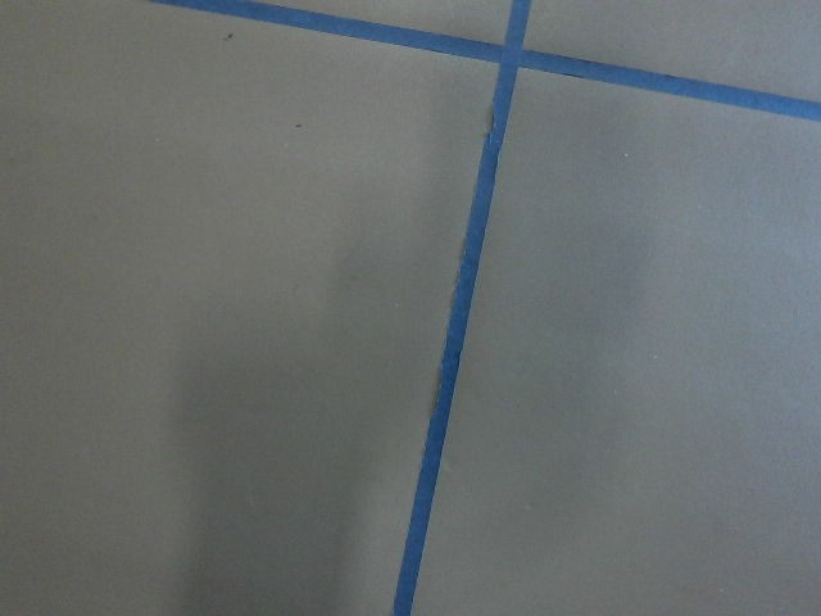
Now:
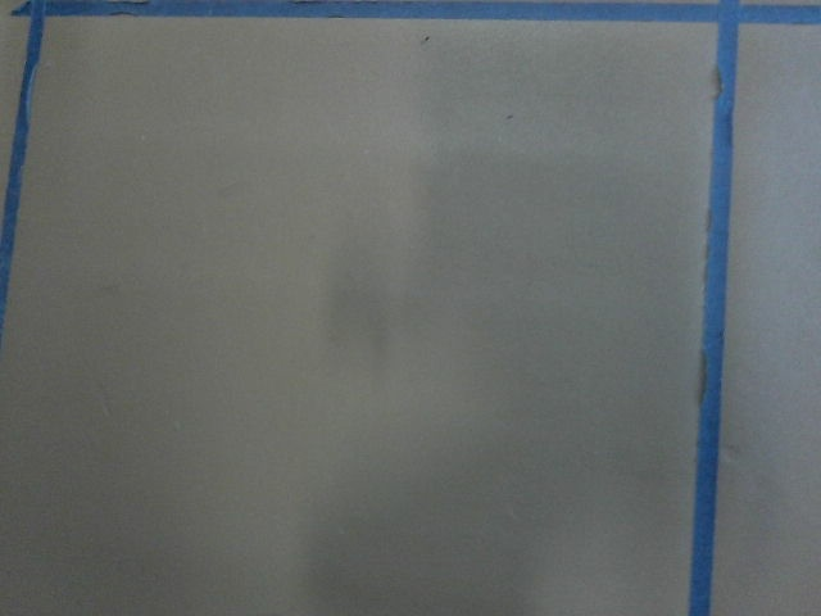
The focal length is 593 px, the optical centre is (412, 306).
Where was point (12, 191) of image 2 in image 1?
out of view
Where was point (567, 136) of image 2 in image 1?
[349, 151]
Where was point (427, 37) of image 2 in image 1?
[233, 34]
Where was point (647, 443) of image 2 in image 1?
[379, 445]
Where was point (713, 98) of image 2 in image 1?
[485, 135]
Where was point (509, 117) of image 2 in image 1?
[299, 124]
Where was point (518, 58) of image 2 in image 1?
[315, 68]
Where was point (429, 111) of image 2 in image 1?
[225, 106]
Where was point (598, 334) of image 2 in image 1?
[351, 341]
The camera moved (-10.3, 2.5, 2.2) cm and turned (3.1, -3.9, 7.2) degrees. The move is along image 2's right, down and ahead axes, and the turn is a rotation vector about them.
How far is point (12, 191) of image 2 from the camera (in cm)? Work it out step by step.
In image 1: out of view, so can't triangulate
Depth ≈ 35.7 cm
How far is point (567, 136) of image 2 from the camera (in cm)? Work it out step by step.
In image 1: (349, 151)
Lens distortion: small
With the camera's turn undone = (349, 151) rotated by (-3.1, 3.9, -7.2) degrees = (373, 192)
Disparity in x = 373 - 567 = -194 px
Pixels from centre = 373 - 412 = -39 px
Depth = (focal length * move right - pixels from centre * move ahead) / disparity = (593 * (-10.3) - (-39) * 2.2) / (-194) = (-6107.9 - (-85.8)) / (-194) = -6022.1 / (-194) = 31.0 cm
